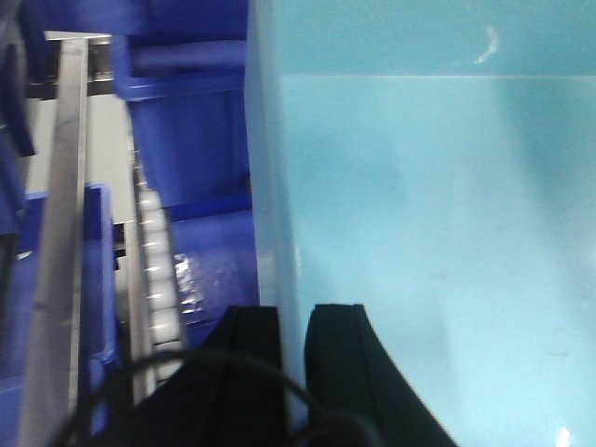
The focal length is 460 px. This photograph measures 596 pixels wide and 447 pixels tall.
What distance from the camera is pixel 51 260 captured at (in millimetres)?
432

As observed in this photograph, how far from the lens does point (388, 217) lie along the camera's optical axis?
217 mm

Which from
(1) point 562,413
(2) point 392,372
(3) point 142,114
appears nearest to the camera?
(2) point 392,372

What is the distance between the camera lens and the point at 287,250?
0.112 meters

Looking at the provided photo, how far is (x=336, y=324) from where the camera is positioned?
0.097 metres

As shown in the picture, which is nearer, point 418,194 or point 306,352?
point 306,352

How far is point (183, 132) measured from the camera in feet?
1.431

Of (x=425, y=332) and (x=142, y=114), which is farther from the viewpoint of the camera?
(x=142, y=114)

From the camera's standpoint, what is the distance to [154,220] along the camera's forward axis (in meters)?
0.572

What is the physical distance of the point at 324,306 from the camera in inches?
4.16

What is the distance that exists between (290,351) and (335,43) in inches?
6.72

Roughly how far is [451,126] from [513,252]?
67 millimetres

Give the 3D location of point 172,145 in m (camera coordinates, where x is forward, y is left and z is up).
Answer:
(0.452, 0.112, 0.057)

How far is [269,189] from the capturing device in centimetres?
12.3

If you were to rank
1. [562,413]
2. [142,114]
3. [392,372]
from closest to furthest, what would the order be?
[392,372] < [562,413] < [142,114]

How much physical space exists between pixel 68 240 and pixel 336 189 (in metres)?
0.335

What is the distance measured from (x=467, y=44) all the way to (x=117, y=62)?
295 millimetres

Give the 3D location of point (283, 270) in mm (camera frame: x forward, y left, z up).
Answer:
(110, 1, -16)

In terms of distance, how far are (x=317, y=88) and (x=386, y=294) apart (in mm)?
109

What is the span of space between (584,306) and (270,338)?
180 mm

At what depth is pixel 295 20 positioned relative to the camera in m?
0.212

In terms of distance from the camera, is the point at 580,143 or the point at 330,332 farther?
the point at 580,143

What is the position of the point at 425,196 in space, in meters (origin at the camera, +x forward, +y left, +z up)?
(0.220, -0.066, 0.003)
